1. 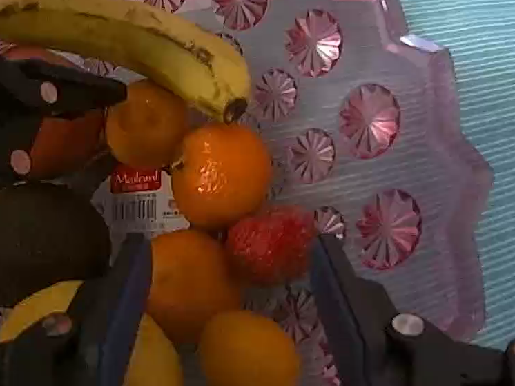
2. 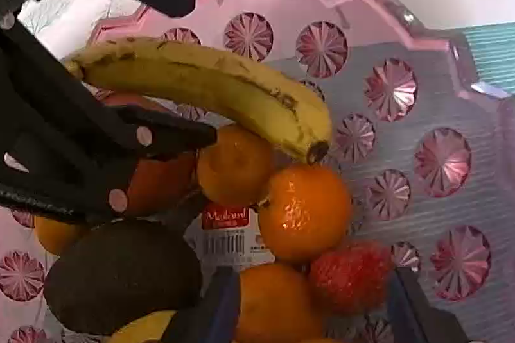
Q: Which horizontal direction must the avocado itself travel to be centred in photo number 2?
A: Right.
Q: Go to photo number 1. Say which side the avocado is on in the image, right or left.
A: Left.
